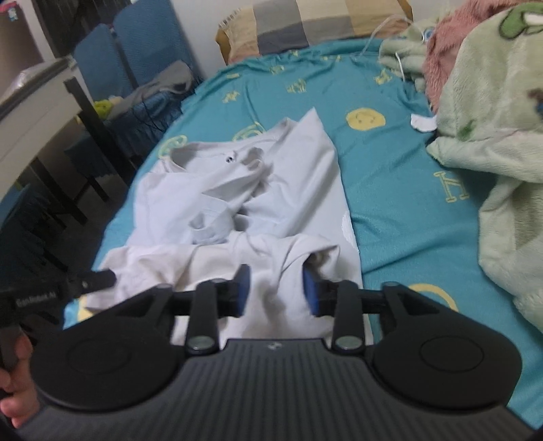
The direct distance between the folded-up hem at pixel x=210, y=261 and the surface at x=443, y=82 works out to 18.6 inches.
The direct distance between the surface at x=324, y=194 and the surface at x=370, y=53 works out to 22.9 inches.
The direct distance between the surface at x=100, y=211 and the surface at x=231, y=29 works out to 47.6 inches.
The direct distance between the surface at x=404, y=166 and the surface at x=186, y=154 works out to 13.4 inches.
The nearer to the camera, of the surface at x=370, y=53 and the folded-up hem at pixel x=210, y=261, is the folded-up hem at pixel x=210, y=261.
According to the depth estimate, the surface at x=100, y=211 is 48.7 inches from the camera.
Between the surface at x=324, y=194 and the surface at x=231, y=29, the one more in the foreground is the surface at x=324, y=194.
